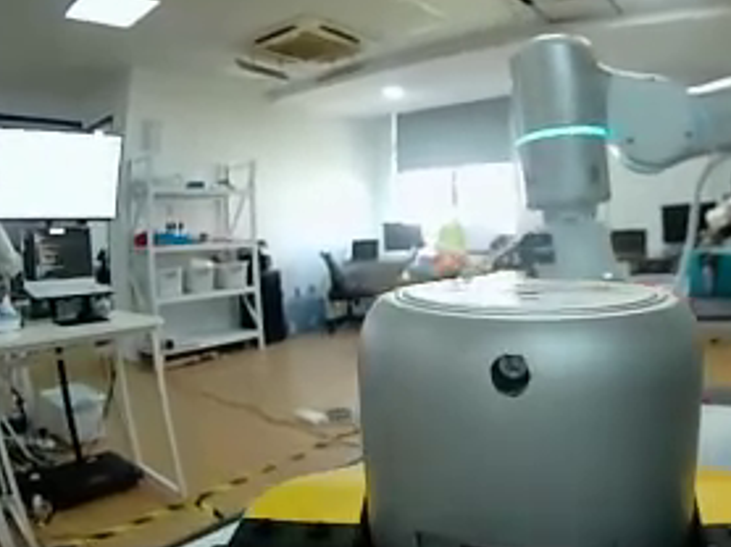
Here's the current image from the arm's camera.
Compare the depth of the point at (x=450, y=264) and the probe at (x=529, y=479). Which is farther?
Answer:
the point at (x=450, y=264)
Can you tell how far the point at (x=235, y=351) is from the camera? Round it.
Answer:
about 5.0 m
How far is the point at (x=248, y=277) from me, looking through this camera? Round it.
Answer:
about 5.3 m
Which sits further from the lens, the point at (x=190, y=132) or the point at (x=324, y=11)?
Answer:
the point at (x=190, y=132)
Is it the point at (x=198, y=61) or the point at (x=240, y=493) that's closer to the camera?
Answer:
the point at (x=240, y=493)
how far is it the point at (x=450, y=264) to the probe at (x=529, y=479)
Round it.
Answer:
about 2.5 m
